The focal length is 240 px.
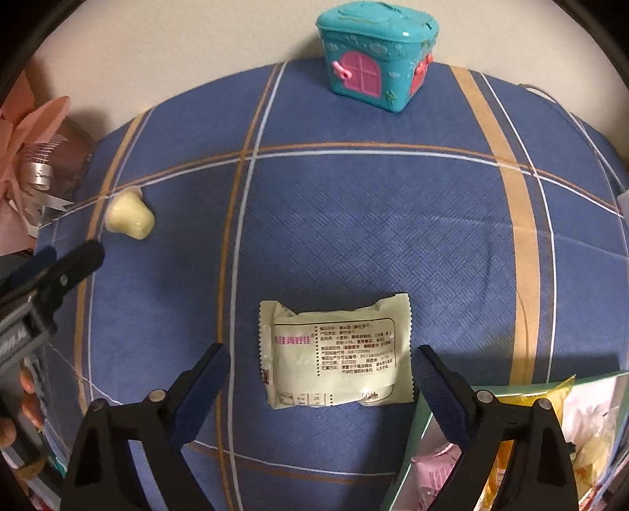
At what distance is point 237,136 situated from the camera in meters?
0.174

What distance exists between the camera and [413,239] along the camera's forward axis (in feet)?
0.452

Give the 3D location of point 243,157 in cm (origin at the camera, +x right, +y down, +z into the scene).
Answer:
(-5.9, -9.4, 16.8)

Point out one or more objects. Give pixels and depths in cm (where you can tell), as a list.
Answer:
- green-rimmed box (511,387): 9.3 cm
- teal toy house (374,67)
- cup (130,216): 15.1 cm
- pale green snack packet (334,354): 11.9 cm

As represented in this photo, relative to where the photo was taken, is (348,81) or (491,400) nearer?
(491,400)

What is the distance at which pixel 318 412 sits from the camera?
0.425 ft

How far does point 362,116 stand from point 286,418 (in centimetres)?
22.4

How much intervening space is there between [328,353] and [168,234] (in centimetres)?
15.4

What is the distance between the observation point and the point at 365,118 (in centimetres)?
16.0

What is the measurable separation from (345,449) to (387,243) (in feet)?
0.430

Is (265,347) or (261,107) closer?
(265,347)

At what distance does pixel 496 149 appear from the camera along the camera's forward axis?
13.9 cm

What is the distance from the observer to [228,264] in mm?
153

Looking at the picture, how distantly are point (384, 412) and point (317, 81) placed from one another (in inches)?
10.83

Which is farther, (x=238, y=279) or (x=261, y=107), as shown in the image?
(x=261, y=107)

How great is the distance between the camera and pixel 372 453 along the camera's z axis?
4.70 inches

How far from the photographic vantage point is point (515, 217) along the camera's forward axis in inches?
5.06

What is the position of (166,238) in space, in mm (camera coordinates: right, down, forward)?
(-124, -31, 167)
